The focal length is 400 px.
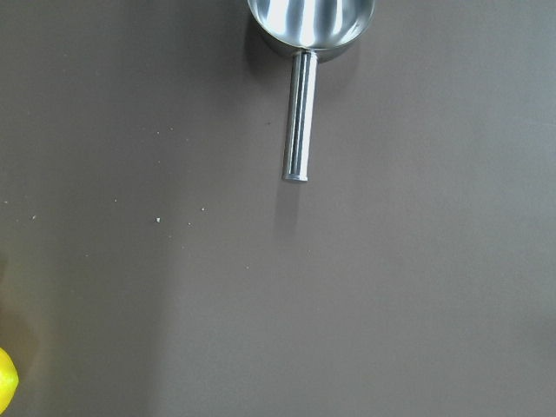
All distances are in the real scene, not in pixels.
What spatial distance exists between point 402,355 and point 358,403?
0.06 m

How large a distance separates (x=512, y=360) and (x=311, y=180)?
0.25 m

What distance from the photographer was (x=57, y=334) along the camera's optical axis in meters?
0.33

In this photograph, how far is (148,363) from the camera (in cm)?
33.3

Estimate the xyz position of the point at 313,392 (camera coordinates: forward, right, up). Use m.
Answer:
(0.346, 0.029, -0.160)

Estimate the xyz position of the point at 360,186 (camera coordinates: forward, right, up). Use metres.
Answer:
(0.346, 0.071, 0.018)

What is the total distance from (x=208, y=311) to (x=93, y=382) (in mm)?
110

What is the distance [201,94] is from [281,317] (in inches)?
7.84

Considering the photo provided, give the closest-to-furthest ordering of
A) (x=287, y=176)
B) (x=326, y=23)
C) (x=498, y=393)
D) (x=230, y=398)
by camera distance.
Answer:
(x=287, y=176)
(x=326, y=23)
(x=230, y=398)
(x=498, y=393)

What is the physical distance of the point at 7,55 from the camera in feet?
1.04

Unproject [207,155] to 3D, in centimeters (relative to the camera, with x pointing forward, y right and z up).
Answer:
(33.3, -6.0, 4.3)

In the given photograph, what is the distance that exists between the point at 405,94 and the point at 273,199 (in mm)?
146

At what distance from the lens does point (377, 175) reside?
0.35 metres

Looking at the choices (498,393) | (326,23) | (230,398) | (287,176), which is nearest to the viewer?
(287,176)

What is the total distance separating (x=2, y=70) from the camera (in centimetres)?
31.7

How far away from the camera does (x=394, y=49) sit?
346mm

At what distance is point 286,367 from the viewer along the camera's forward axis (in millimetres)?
344

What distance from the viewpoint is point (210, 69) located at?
33.2 centimetres

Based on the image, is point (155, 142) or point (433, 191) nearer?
point (155, 142)

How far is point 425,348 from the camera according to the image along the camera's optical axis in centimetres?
35.5

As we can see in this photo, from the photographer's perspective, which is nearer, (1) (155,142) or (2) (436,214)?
(1) (155,142)

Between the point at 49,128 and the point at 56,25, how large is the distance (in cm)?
8.2

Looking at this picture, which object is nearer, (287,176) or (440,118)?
(287,176)
